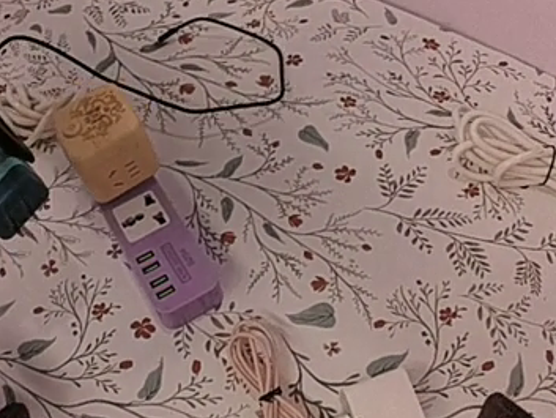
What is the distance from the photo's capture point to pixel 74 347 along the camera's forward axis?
0.360 m

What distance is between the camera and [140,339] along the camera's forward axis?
36.4 cm

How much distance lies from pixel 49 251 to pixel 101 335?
0.283 ft

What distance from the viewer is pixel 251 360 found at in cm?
35.6

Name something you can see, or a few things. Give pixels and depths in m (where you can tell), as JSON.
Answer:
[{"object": "purple strip", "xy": [159, 253], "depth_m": 0.367}, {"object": "coiled pink cable", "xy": [270, 406]}, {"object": "plug", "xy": [2, 190]}]

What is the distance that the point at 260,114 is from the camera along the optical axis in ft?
1.552

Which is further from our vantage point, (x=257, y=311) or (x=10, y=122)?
(x=10, y=122)

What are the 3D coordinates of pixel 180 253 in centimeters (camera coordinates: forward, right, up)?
(36.6, -6.7, -3.1)

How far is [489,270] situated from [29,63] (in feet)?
1.607

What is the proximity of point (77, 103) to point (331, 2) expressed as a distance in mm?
325

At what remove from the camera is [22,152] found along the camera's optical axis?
0.923 feet

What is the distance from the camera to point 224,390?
0.346m

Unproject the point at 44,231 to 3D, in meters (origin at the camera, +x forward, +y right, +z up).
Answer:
(0.410, -0.189, -0.021)

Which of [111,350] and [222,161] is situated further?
[222,161]

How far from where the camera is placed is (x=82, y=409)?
33.6 cm

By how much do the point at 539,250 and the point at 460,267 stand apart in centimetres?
7.2

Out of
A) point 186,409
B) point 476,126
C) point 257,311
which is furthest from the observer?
point 476,126

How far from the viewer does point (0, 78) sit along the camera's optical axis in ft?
1.667
